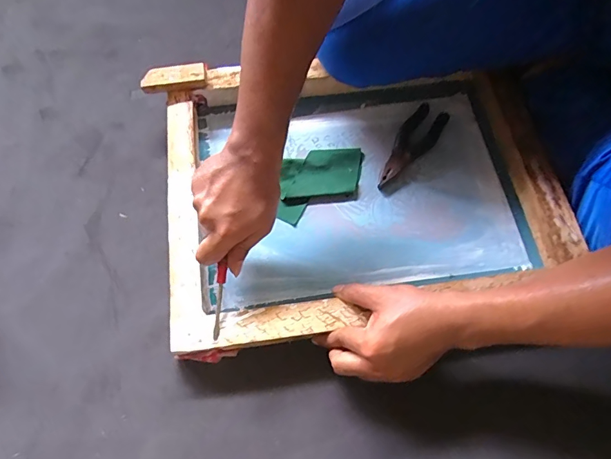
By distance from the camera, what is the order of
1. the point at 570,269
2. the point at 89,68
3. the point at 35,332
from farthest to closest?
the point at 89,68
the point at 35,332
the point at 570,269

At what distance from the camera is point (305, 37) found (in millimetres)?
409

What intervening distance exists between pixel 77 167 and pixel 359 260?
1.286 feet

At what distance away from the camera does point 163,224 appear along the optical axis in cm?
54.0

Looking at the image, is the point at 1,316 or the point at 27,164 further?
the point at 27,164

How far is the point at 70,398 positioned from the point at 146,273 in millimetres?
154

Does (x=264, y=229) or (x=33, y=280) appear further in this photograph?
(x=33, y=280)

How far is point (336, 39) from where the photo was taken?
477mm

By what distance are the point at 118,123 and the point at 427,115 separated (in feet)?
1.405

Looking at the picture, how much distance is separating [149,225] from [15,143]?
225 millimetres

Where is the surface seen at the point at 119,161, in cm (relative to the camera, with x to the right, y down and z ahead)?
(-24.7, -9.0, 56.4)

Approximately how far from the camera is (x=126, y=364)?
47.4 centimetres

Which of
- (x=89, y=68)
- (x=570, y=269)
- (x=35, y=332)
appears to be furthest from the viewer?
(x=89, y=68)

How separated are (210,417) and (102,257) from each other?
234 mm

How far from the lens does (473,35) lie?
1.568 feet

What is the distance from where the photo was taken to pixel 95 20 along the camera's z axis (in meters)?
0.654

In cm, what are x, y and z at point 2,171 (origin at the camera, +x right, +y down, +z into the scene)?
(-39.8, -7.6, 55.7)

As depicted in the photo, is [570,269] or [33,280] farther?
[33,280]

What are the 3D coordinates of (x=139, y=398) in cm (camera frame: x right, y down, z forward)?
(-18.0, 18.3, 46.1)

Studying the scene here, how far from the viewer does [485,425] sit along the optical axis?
1.460 ft

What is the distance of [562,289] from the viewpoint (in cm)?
37.8

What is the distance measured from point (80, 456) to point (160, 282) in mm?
193

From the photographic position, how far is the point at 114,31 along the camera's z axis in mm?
652
